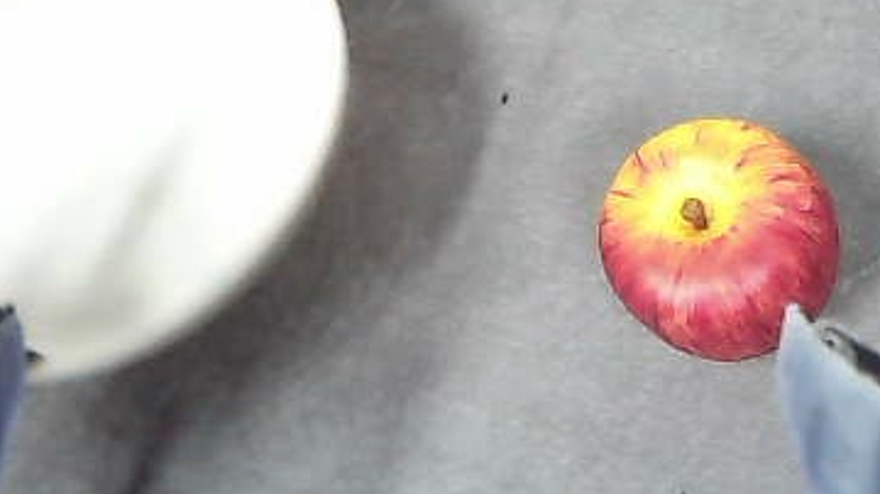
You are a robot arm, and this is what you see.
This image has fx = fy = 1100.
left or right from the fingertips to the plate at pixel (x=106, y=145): left
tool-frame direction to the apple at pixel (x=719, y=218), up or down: down
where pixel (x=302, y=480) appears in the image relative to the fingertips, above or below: below
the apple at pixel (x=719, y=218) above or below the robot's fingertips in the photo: above
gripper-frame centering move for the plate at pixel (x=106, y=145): left 5.2 inches and down 4.0 inches
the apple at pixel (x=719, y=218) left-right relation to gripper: right
